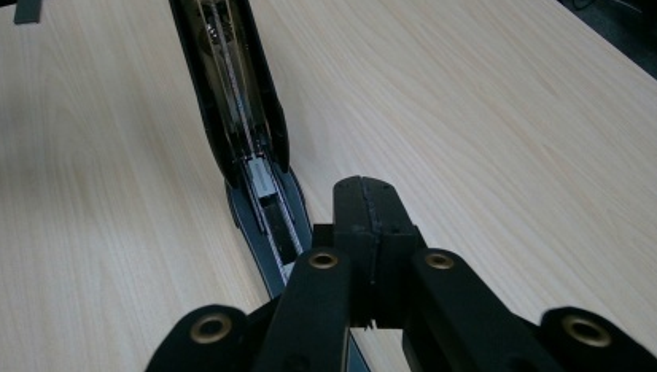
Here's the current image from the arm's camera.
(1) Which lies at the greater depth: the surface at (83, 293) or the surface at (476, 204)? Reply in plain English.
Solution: The more distant is the surface at (476, 204).
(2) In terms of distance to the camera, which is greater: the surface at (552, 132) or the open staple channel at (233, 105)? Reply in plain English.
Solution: The surface at (552, 132) lies farther out.
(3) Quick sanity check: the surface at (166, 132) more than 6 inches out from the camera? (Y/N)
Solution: Y
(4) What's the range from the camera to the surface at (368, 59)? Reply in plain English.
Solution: 13.5 inches from the camera.
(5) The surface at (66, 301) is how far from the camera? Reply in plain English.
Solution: Around 9.0 inches.
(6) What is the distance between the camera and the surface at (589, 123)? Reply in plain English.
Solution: The depth is 12.7 inches.
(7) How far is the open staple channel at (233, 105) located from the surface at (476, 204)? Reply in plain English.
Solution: ~7.8 inches
